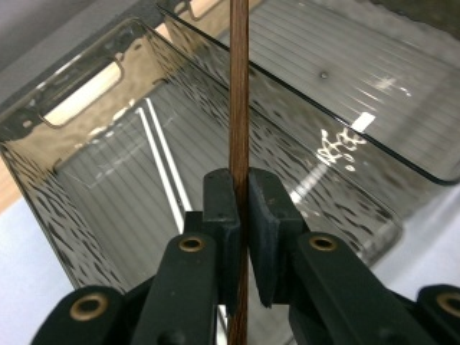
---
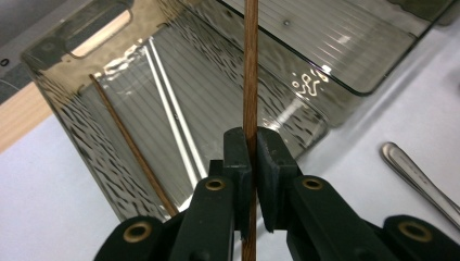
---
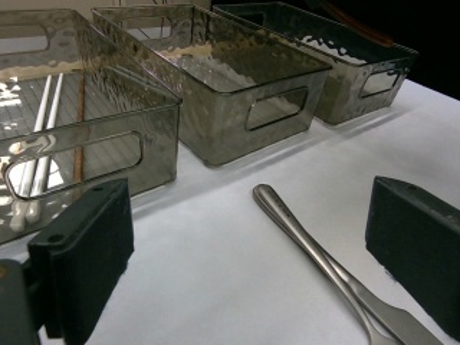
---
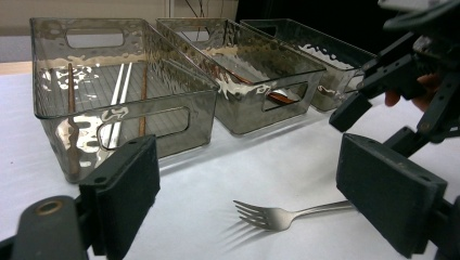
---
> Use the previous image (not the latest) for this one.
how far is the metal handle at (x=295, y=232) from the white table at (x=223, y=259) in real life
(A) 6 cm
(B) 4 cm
A
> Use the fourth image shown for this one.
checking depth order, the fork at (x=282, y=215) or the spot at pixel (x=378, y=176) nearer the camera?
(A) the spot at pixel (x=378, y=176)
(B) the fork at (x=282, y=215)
A
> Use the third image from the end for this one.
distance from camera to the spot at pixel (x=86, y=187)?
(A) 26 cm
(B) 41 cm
A
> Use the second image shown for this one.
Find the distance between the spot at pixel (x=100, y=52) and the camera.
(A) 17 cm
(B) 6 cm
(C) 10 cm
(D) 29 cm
D
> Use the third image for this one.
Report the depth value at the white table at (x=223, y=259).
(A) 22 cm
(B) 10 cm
A
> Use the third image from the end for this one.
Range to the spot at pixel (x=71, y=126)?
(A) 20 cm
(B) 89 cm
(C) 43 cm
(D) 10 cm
A
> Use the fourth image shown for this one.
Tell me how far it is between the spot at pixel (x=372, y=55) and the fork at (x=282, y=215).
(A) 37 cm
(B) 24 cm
A
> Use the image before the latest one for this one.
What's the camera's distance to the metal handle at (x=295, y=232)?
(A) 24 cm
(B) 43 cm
A
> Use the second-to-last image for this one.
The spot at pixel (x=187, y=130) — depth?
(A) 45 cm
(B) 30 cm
B
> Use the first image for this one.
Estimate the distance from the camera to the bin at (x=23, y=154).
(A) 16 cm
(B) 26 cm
B
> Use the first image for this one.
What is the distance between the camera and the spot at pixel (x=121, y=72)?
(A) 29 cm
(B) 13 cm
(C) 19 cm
A
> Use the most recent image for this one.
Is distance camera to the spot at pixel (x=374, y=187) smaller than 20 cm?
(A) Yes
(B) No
A
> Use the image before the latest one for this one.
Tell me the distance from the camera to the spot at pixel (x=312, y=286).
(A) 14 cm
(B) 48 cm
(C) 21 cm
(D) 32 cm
C
